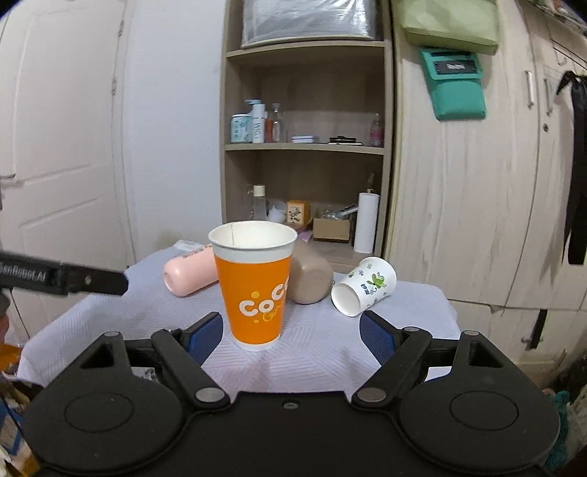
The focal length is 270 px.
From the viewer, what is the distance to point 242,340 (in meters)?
0.299

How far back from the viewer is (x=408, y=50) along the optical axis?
457 mm

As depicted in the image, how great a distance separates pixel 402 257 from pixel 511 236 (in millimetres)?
310

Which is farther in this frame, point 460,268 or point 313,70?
point 313,70

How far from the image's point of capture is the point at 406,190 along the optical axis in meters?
0.587

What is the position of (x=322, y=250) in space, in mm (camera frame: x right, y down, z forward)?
(97, -13, 816)

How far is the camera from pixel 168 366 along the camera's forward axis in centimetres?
6.8

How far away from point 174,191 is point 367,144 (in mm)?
967

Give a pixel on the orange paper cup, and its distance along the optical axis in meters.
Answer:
[256, 289], 0.263 meters

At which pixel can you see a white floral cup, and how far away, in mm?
[363,286], 352 mm

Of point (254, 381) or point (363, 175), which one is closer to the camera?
point (254, 381)

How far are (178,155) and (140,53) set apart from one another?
718mm

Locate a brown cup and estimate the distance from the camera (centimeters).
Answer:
[310, 278], 37.2 centimeters

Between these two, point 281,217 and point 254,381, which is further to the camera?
point 281,217

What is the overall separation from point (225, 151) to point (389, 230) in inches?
20.40

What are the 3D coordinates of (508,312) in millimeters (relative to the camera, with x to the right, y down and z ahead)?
(628, 167, 587)

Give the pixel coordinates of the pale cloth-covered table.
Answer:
(323, 348)

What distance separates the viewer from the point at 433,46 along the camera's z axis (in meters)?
0.411

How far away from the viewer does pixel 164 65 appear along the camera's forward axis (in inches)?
41.53

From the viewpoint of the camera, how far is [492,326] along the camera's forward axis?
616 millimetres

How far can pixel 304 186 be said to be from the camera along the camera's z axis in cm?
100.7
